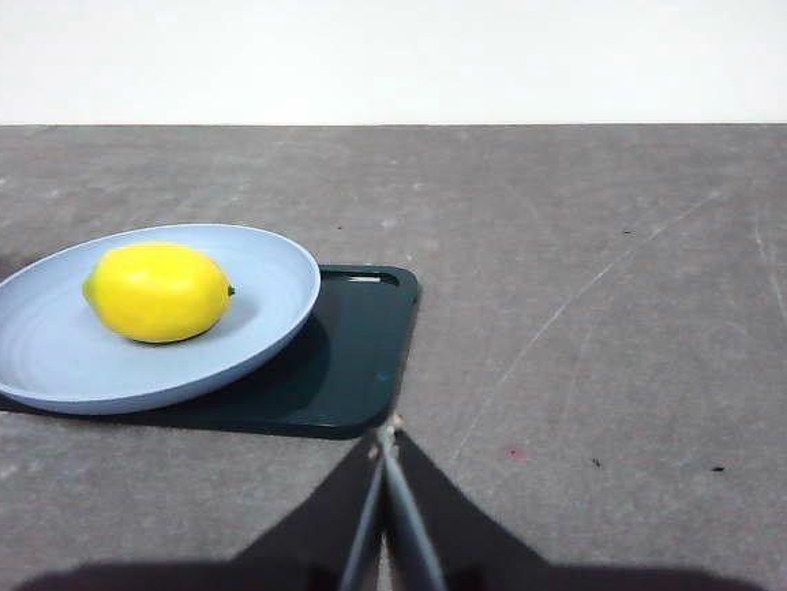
Not the length, the width: how wide is the lemon? Tell me briefly. Answer: I'd put it at 5.6 cm.
Need depth of the plate from the camera. Tell me briefly. Answer: Close to 35.9 cm.
Report the depth value at the lemon. Tell me briefly. Answer: The camera is 33.1 cm from the lemon.
